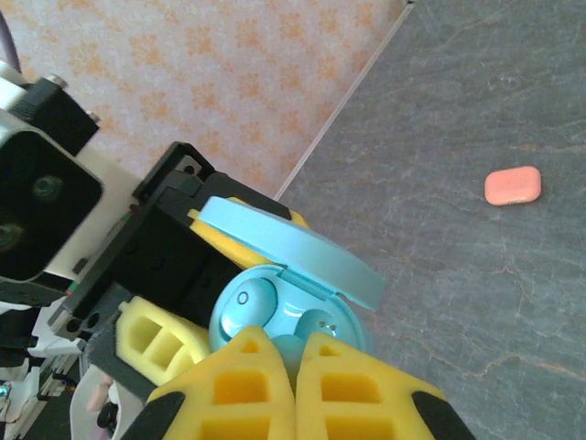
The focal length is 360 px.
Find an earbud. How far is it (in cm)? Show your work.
Pixel: (251, 306)
Opposite edges: (224, 332), (272, 284)
Apparent size = √((272 − 224)² + (332 − 284)²) = 68 px
True size ≈ 2.2 cm
Depth = focal length × true size / apparent size = 360 × 2.2 / 68 = 11.6 cm
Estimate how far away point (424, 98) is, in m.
0.605
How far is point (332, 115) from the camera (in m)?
0.767
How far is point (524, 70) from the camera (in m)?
0.502
